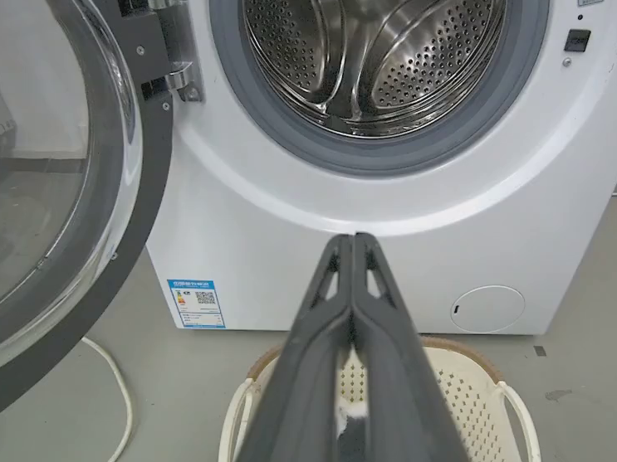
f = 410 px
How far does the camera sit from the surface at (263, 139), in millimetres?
roughly 486 millimetres
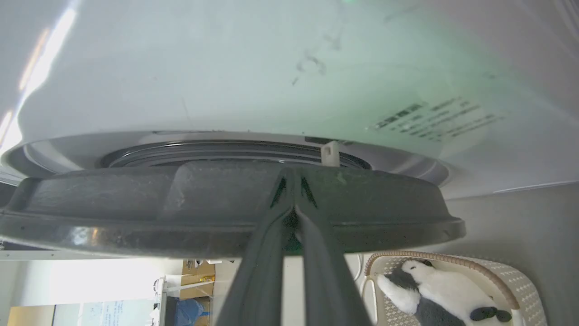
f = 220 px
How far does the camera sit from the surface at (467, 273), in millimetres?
roughly 405 millimetres
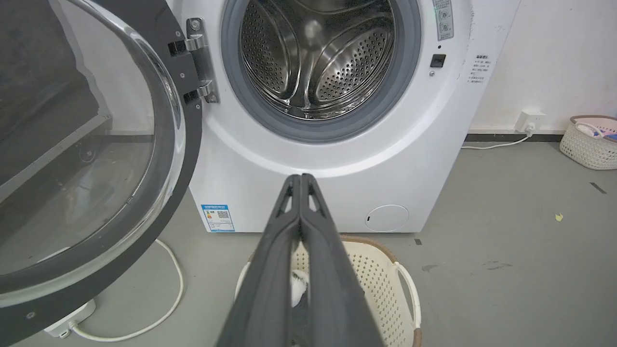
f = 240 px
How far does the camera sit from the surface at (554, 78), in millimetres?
roughly 913 millimetres
